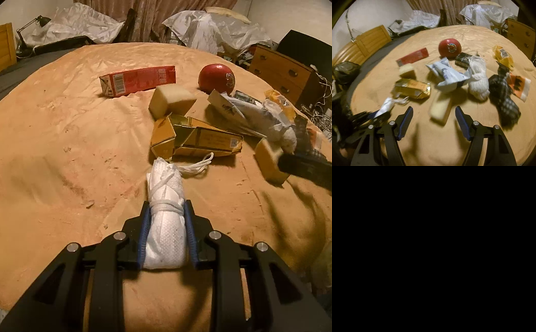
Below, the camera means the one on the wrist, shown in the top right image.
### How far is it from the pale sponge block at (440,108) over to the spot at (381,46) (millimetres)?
Approx. 1735 millimetres

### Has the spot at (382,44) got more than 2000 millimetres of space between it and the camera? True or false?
False

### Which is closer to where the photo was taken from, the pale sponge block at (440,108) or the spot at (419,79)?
The pale sponge block at (440,108)

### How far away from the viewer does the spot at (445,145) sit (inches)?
Approx. 4.0 inches

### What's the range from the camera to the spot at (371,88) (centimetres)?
Approx. 27.4 centimetres

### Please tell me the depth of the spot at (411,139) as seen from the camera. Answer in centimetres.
Approx. 11.9 centimetres

